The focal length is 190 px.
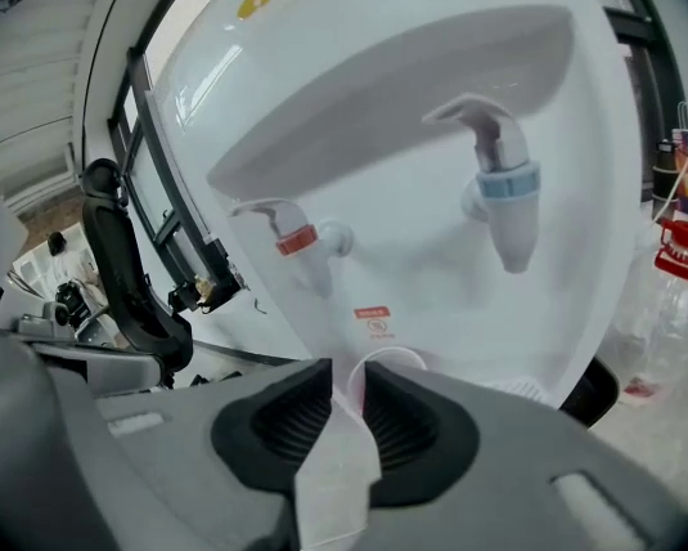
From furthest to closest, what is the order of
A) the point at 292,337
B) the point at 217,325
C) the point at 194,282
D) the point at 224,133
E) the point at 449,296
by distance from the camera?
the point at 194,282 > the point at 217,325 > the point at 292,337 > the point at 449,296 > the point at 224,133

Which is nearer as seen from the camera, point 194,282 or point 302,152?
point 302,152

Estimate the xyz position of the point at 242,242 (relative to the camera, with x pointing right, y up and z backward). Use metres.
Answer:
(-0.088, 0.028, -0.154)

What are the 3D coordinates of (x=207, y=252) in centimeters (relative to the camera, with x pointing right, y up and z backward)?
(-97.2, 15.5, -121.0)

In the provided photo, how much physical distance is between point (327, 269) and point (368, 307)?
0.076 metres

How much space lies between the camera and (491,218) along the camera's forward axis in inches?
2.62

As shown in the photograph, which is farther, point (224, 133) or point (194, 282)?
point (194, 282)

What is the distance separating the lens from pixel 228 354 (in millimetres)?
1224

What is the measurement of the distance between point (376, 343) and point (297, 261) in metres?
0.135

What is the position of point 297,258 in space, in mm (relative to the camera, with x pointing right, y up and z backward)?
(-27, 10, -109)

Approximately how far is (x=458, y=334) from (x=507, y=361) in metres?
0.065

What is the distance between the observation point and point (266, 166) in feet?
0.408

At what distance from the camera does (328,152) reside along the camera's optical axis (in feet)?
0.378

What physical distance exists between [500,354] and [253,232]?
0.826 ft

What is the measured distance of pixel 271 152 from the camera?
113 mm

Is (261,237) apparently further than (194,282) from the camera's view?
No

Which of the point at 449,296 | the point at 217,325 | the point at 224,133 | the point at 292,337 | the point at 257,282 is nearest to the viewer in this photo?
the point at 224,133

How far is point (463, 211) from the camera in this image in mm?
108

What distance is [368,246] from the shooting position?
0.484 ft

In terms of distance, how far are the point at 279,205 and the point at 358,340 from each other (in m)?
0.164

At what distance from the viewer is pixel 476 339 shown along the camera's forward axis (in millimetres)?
151

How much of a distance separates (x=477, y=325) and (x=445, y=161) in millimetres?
130

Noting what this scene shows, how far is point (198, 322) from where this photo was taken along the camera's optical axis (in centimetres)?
122.5
